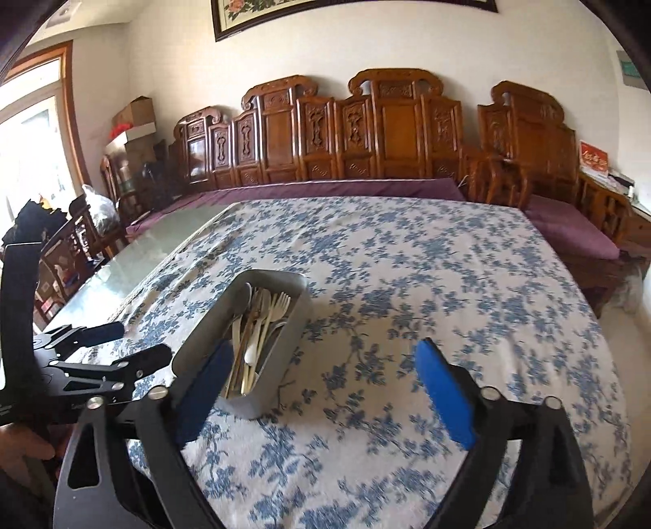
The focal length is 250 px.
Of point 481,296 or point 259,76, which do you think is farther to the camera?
point 259,76

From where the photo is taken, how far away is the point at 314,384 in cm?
27.5

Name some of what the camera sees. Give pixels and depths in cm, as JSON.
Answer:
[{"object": "purple-cushioned bench", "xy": [326, 189], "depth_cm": 119.0}, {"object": "tray", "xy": [204, 330], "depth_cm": 30.8}]

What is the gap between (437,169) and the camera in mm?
1151

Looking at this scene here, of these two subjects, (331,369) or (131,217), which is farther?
(131,217)

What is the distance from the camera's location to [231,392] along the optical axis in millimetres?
254

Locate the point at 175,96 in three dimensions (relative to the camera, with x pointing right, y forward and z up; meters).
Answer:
(-1.194, 1.359, 1.429)

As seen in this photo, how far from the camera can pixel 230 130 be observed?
4.637 feet

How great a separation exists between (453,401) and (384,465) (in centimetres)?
17.7

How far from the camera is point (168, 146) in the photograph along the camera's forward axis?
1606mm

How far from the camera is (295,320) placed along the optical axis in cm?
31.0

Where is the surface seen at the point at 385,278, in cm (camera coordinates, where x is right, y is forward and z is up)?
(10.4, 41.5, -0.6)

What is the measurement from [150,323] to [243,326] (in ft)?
0.737

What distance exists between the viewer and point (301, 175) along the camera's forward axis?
4.603ft

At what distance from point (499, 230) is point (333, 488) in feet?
2.038

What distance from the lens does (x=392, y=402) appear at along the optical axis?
9.54 inches

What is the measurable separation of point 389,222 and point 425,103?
0.966 m

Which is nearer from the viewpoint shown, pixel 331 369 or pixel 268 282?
pixel 331 369
